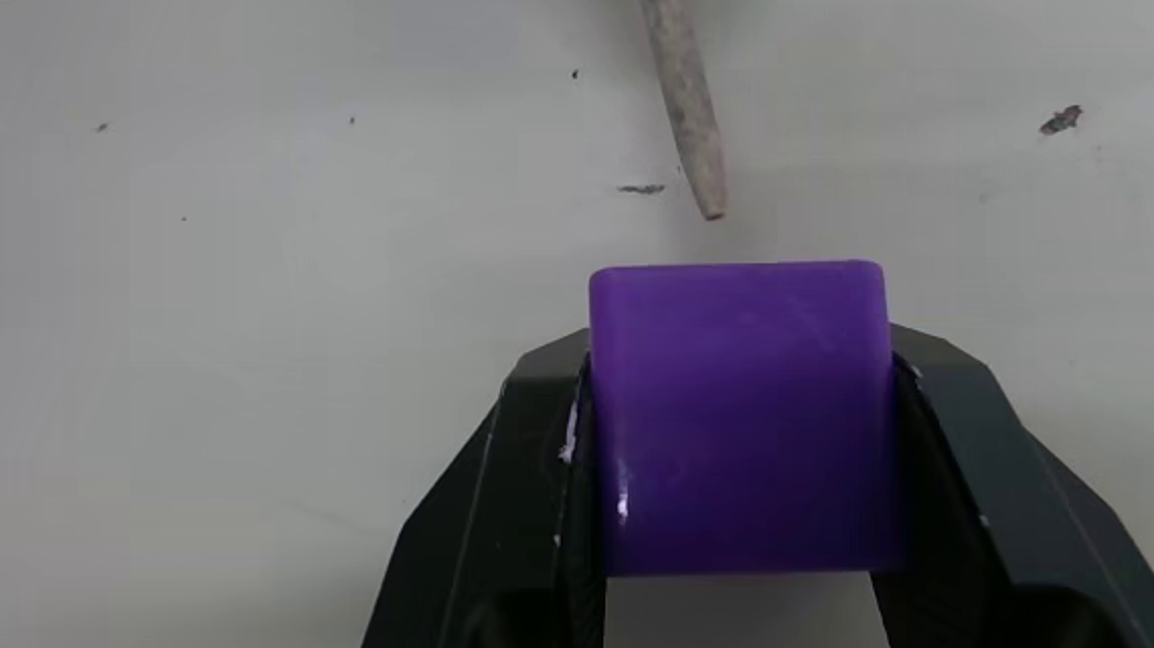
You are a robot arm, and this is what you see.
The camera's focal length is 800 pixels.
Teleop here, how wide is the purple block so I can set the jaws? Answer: About 2.7 centimetres
